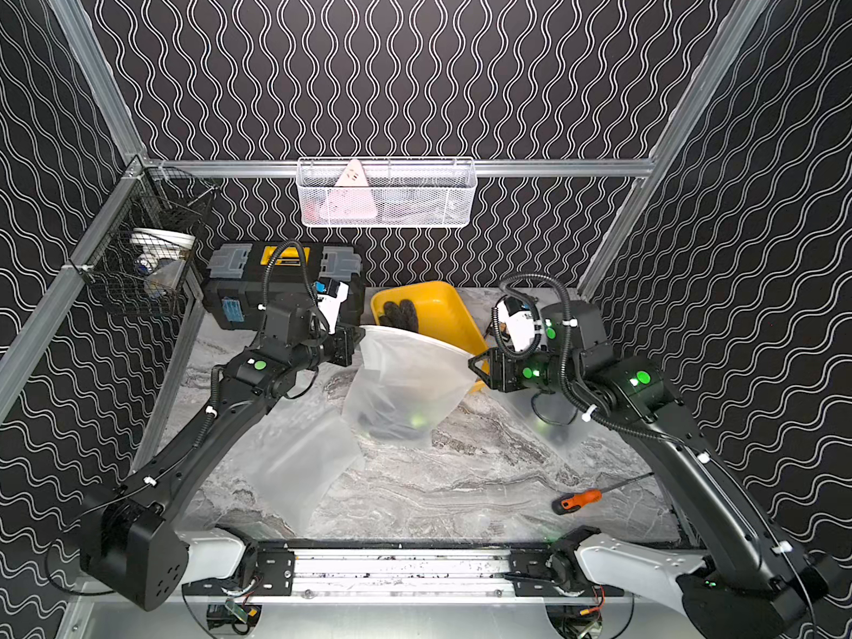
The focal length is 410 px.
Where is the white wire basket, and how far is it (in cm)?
(338, 191), 91.7 cm
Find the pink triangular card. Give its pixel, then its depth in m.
(350, 198), 0.880 m
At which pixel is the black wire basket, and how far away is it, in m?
(144, 253), 0.882 m
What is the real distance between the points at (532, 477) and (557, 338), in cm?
48.4
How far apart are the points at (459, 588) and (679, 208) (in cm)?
91.8
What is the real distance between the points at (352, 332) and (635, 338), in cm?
78.4
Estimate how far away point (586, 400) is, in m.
0.48
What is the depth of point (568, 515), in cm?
82.5
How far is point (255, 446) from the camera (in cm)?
92.1
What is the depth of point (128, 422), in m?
0.93
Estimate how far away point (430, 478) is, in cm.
87.7
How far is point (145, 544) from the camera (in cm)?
38.9
